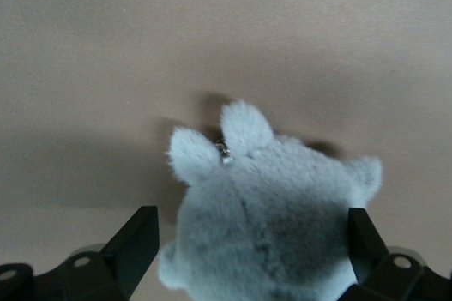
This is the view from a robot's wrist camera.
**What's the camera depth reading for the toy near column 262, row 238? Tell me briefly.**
It's about 136 millimetres away.

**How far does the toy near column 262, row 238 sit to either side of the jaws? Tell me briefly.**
6 millimetres right, approximately.

